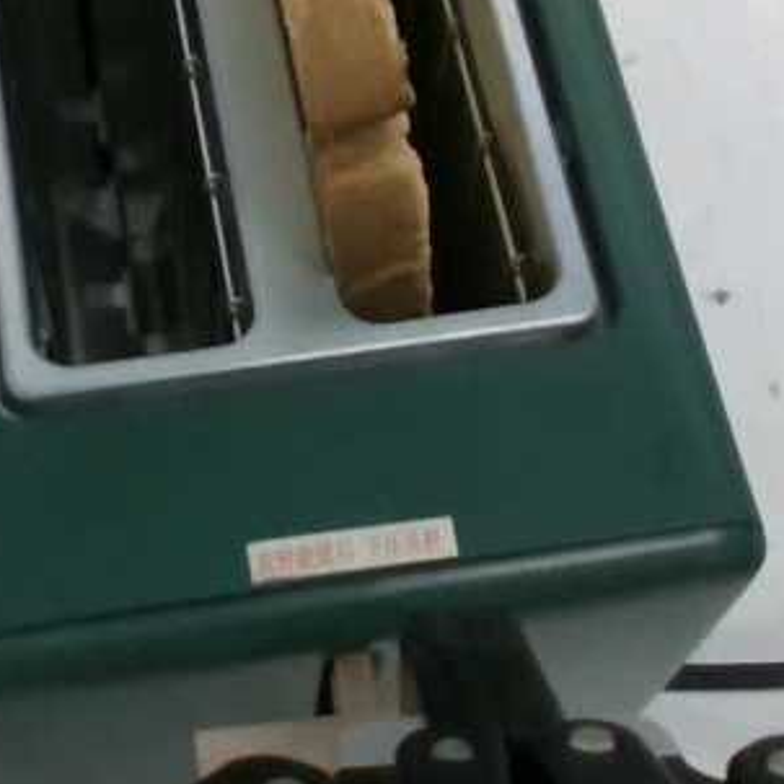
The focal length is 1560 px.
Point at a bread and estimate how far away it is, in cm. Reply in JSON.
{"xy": [355, 94], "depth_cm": 21.8}
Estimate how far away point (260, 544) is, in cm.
22.2
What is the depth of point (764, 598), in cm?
38.2
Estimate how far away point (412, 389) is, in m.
0.232
